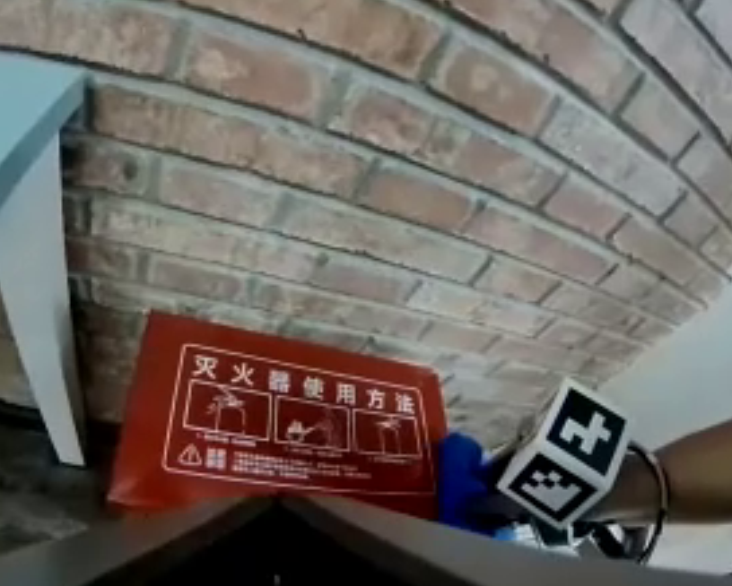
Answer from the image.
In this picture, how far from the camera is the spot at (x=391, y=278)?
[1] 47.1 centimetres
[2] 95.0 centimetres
1
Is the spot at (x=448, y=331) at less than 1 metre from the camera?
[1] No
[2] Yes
2
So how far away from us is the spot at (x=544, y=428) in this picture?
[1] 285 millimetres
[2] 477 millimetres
1
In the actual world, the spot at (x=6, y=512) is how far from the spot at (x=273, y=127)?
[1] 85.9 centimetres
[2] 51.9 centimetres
1
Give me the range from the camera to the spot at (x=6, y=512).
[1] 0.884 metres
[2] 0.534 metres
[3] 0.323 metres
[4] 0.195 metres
2
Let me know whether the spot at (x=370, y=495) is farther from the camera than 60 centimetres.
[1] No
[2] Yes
1
